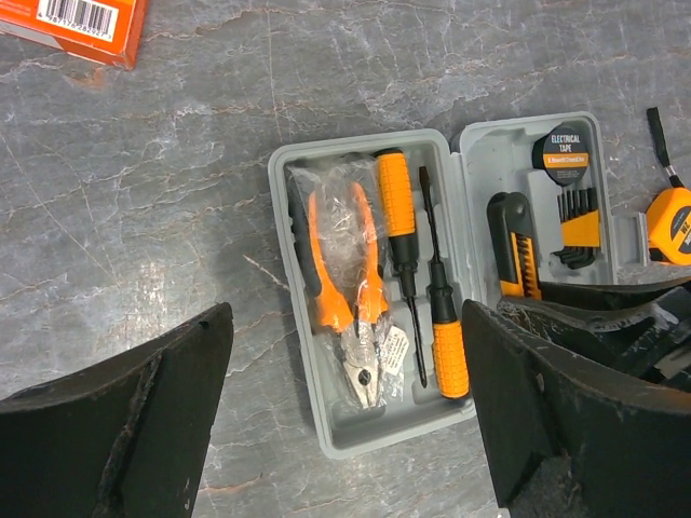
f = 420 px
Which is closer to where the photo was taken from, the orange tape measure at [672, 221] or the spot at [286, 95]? spot at [286, 95]
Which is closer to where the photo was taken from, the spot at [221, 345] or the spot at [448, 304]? spot at [221, 345]
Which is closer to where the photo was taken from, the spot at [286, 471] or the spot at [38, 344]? spot at [38, 344]
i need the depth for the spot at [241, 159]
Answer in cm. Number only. 26.8
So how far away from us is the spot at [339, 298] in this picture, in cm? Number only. 26.4
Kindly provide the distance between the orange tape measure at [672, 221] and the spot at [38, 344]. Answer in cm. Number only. 46.3
